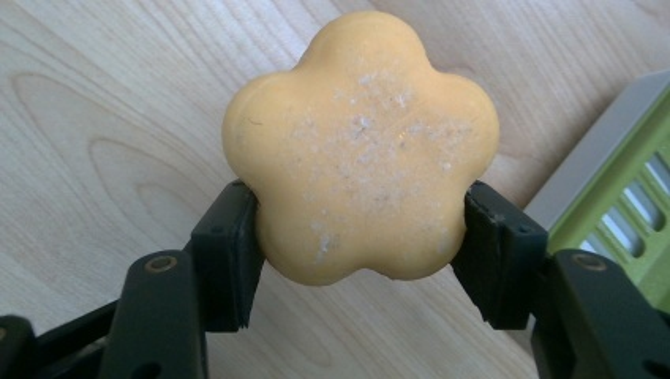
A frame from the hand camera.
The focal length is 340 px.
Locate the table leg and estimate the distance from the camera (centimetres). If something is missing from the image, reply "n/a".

n/a

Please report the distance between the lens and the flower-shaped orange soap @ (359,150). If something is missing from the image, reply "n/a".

Roughly 7.2 centimeters.

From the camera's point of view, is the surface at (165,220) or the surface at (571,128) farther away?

The surface at (571,128).

